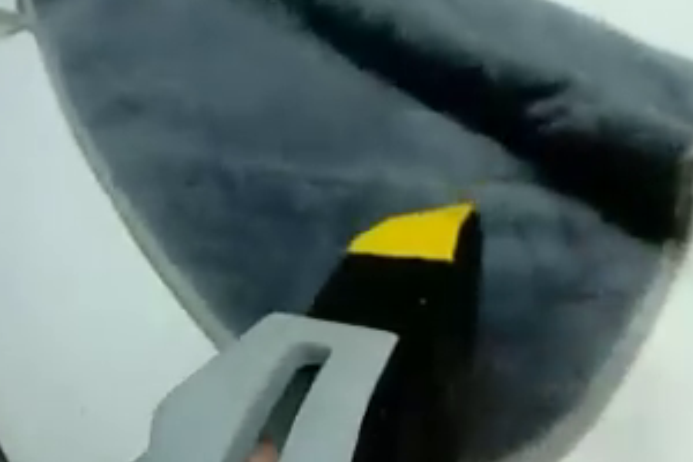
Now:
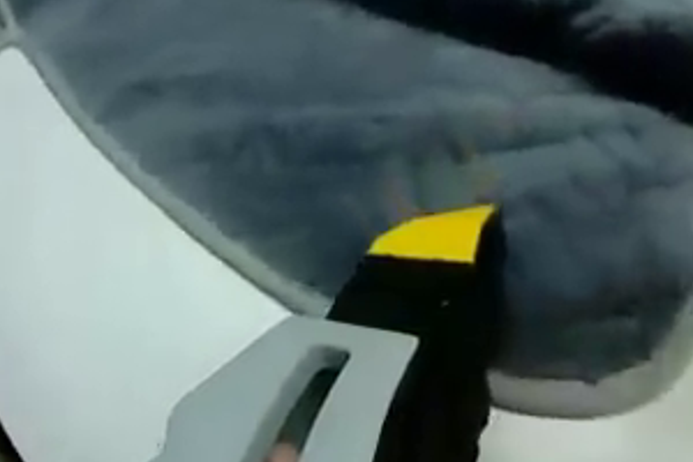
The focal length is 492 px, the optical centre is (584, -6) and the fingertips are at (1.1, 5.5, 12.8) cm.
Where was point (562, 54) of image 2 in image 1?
[517, 138]
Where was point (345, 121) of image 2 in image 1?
[286, 177]
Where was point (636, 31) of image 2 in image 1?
[588, 131]
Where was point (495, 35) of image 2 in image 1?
[457, 107]
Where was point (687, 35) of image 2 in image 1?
[639, 143]
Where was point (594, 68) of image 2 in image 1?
[544, 159]
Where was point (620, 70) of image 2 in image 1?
[568, 166]
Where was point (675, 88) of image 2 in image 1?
[623, 193]
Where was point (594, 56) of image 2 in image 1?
[545, 148]
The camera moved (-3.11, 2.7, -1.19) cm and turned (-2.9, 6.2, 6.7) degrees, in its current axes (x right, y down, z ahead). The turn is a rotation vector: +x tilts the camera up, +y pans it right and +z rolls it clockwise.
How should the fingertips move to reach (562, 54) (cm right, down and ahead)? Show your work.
Same point in image 1: (517, 138)
Lens distortion: small
Without the rotation = (517, 138) rotated by (2.9, -6.2, -6.7) degrees = (479, 124)
Parallax in x = 479 - 562 = -83 px
Pixels from centre = 479 - 584 = -105 px
Depth = (focal length * move right - pixels from centre * move ahead) / parallax = (492 * (-3.11) - (-105) * (-1.19)) / (-83) = (-1530.12 - 124.95) / (-83) = -1655.07 / (-83) = 19.9 cm
Right of the camera = (x - centre x) * depth / focal length = (562 - 584) * 19.9 / 492 = -0.9 cm
Down from the camera = (y - centre y) * depth / focal length = (54 - (-6)) * 19.9 / 492 = 2.4 cm
From the fingertips = (right, down, depth) - fingertips = (-0.9, 2.4, 19.9) - (1.1, 5.5, 12.8) = (-2.0, -3.1, 7.1) cm
Between the fingers? no
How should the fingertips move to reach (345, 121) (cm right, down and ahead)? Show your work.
Same point in image 1: (286, 177)
Lens distortion: too large to triangulate
Depth by eye: about 15.0 cm
Right of the camera: about -8.2 cm
Down from the camera: about 4.4 cm
From the fingertips = (right, down, depth) - fingertips = (-8.2, 4.4, 15.0) - (1.1, 5.5, 12.8) = (-9.3, -1.1, 2.2) cm
Between the fingers? no
